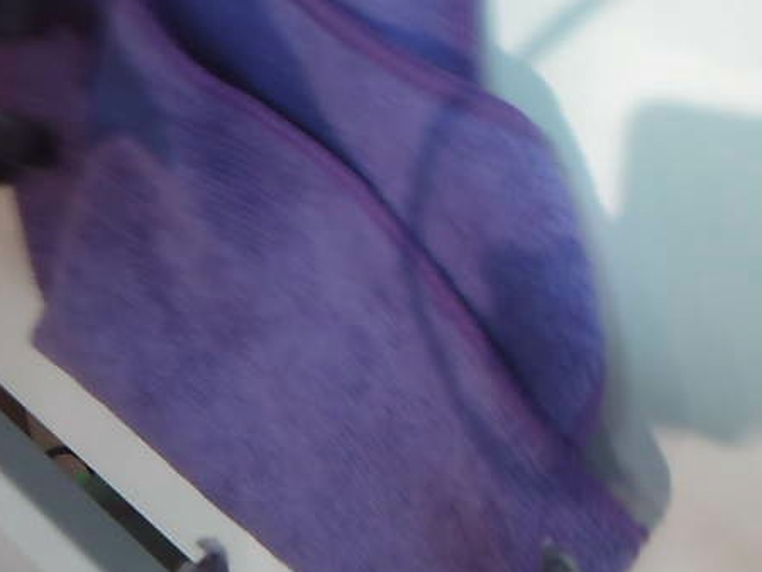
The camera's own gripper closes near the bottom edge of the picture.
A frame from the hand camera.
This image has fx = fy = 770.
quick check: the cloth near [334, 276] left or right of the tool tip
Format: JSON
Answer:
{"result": "left"}
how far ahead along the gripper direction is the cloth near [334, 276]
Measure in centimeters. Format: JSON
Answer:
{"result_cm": 8.0}
